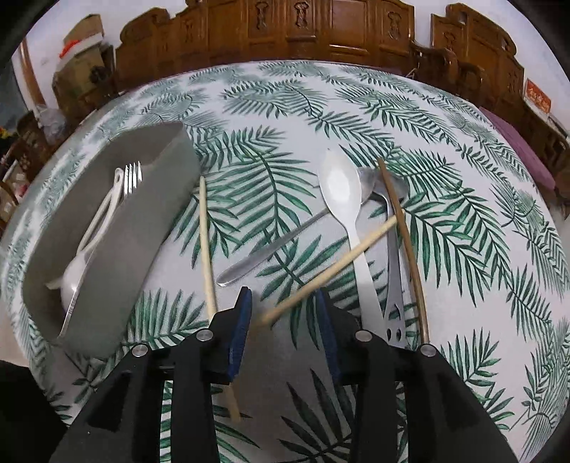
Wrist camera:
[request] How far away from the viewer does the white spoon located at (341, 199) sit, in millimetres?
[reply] That's 161 millimetres.
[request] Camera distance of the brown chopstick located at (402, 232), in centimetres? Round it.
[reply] 15 centimetres from the camera.
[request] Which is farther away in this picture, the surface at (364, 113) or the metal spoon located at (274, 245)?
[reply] The surface at (364, 113) is the farther one.
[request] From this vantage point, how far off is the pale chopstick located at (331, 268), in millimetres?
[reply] 137 millimetres or so.
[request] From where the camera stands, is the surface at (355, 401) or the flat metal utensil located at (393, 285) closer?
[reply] Pretty sure it's the surface at (355, 401).
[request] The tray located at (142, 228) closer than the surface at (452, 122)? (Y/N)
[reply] Y.
